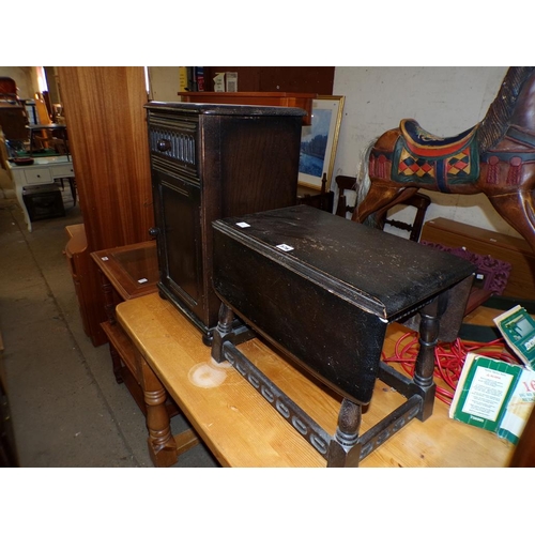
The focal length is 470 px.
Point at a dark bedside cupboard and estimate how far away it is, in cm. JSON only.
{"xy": [213, 187], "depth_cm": 137.3}
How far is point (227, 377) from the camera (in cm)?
140.6
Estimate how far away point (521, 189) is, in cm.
147.3
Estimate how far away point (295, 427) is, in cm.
121.7
